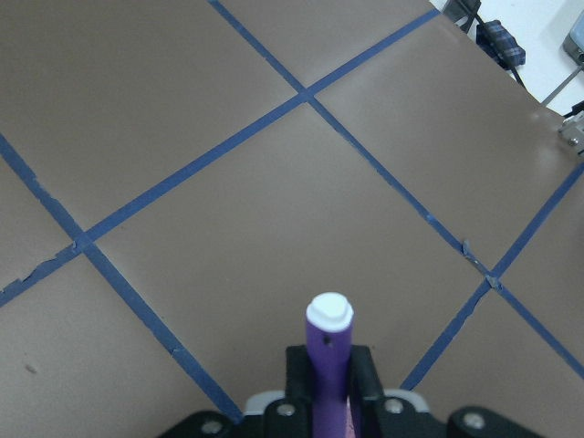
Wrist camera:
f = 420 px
### Work out how far the spot at (568, 284) is from the camera's viewpoint. Say it as you would aloud.
Forty-one centimetres.

### The spot at (215, 375) or the spot at (233, 185), which one's closer?
The spot at (215, 375).

### Does the spot at (305, 377) appear closer to the camera than the spot at (264, 208) in this picture? Reply YES or NO.
YES.

### I'd like the distance from the camera to the spot at (156, 156). Say it as you would aloud.
Thirty-five centimetres.

